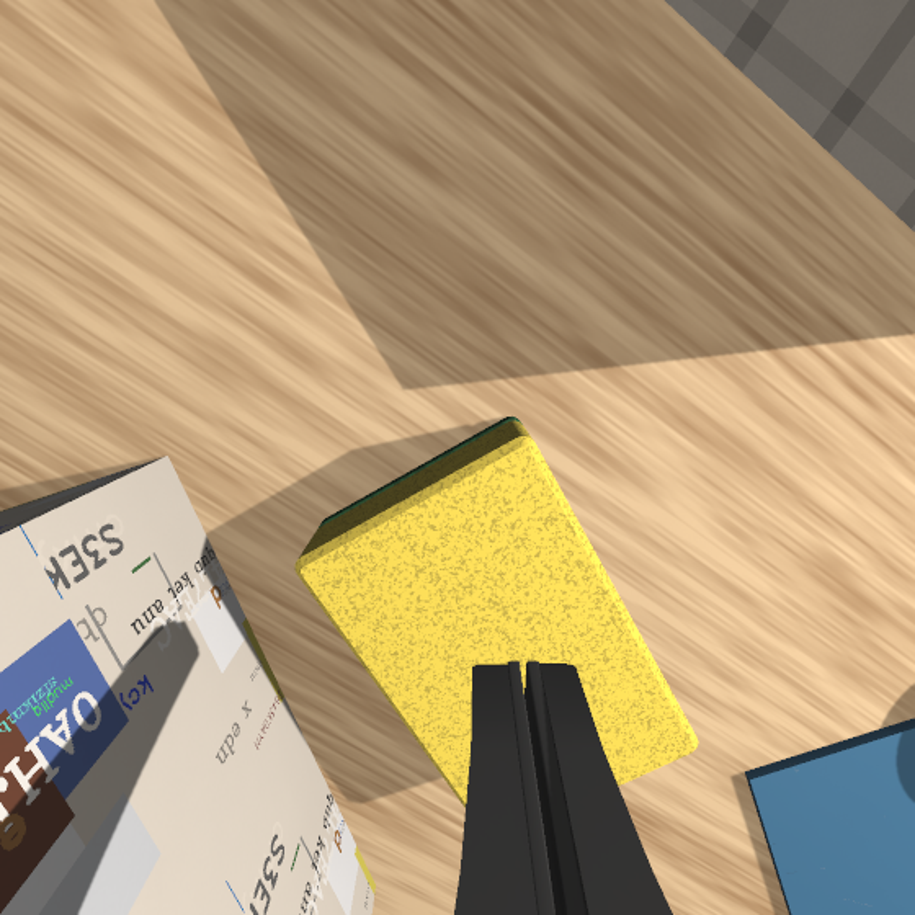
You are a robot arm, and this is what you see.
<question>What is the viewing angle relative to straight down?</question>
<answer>15°</answer>
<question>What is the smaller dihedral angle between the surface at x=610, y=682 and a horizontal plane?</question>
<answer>0°</answer>
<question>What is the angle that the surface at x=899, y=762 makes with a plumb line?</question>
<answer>90°</answer>
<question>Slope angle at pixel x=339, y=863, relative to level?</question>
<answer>90°</answer>
